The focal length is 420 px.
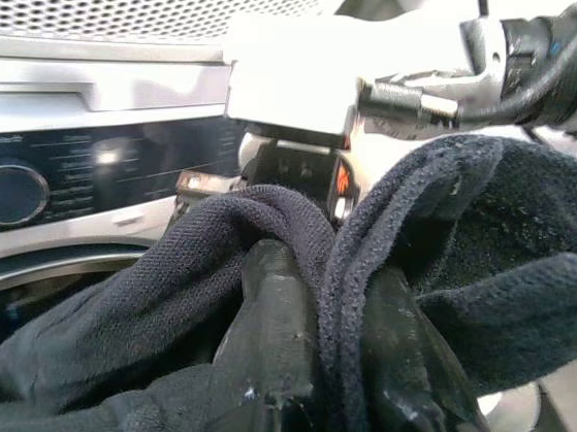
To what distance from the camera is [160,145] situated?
388 mm

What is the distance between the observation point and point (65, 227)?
36.1cm

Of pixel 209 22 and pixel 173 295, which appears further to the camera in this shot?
pixel 209 22

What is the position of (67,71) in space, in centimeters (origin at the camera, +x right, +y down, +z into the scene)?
(-14.6, -9.5, 27.1)

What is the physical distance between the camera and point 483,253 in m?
0.10

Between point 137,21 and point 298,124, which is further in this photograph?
point 137,21

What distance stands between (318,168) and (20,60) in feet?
0.69

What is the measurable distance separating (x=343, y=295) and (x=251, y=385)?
1.9cm

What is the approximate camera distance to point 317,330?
2.47 inches

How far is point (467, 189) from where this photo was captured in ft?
0.25

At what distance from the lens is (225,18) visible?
1.014ft

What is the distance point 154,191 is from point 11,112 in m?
0.15

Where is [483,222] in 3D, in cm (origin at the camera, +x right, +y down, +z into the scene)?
(4.4, 0.1, 9.3)

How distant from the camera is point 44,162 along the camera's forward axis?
1.042 feet

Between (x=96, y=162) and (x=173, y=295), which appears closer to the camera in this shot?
(x=173, y=295)

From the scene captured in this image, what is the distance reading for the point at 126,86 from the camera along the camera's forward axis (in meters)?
0.31

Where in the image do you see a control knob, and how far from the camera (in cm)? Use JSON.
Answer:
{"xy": [5, 192], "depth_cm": 30.7}
